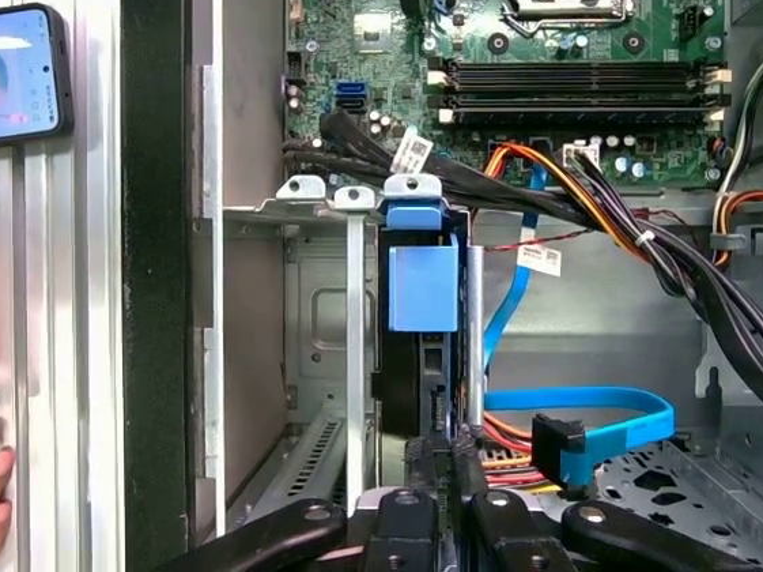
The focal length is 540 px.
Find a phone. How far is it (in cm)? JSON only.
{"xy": [22, 96], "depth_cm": 31.6}
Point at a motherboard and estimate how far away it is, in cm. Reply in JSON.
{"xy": [472, 33], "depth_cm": 29.9}
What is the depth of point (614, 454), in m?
0.140
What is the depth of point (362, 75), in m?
0.302
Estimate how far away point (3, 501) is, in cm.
32.8
